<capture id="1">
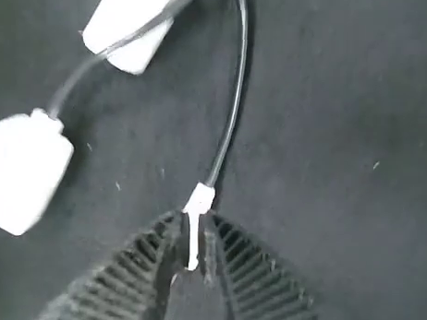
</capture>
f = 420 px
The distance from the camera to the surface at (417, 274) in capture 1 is 208 millimeters.
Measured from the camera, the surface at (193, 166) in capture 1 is 204 millimeters away.
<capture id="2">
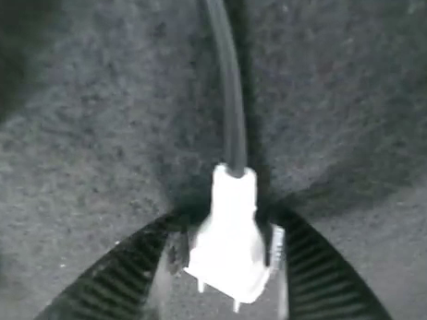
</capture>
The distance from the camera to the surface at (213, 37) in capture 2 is 73 millimeters.
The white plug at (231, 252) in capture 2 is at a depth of 111 millimeters.
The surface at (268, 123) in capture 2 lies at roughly 89 millimeters from the camera.
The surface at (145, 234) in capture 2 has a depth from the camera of 110 millimeters.
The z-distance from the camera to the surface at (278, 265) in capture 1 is 102 millimeters.
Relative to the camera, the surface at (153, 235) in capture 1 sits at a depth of 114 millimeters.
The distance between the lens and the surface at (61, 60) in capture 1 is 198 millimeters.
